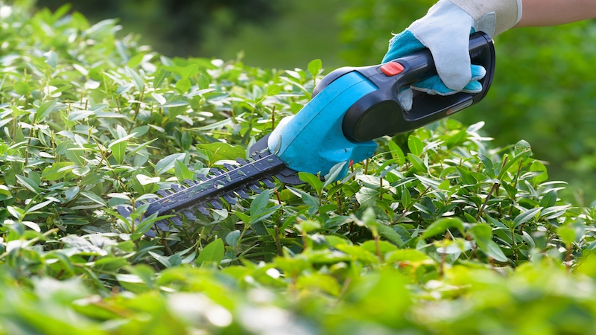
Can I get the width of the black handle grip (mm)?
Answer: 79
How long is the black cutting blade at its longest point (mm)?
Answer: 178
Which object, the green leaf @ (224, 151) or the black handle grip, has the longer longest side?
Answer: black handle grip
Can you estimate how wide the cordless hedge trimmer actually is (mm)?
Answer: 98
